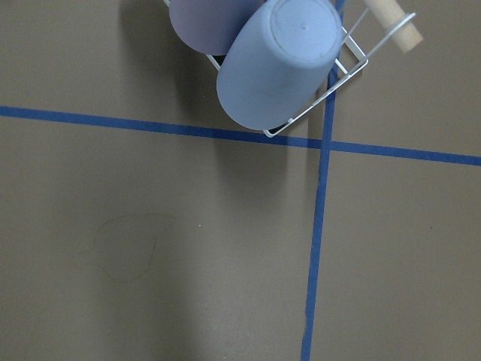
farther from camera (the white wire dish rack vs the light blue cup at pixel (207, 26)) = white wire dish rack
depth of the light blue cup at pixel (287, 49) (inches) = 8.1
